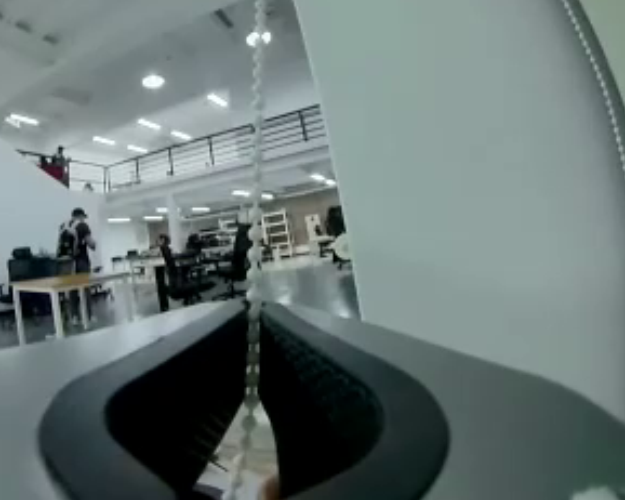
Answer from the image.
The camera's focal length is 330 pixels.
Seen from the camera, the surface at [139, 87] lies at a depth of 11.8 ft.
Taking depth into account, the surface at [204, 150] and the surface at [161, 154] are 2.4 ft apart.
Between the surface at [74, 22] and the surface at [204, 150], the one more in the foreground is the surface at [74, 22].
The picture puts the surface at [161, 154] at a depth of 15.4 ft.
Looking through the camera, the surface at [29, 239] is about 12.5 ft away.
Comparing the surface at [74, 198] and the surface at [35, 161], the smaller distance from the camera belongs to the surface at [35, 161].
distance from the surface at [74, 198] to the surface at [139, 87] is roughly 7.4 ft
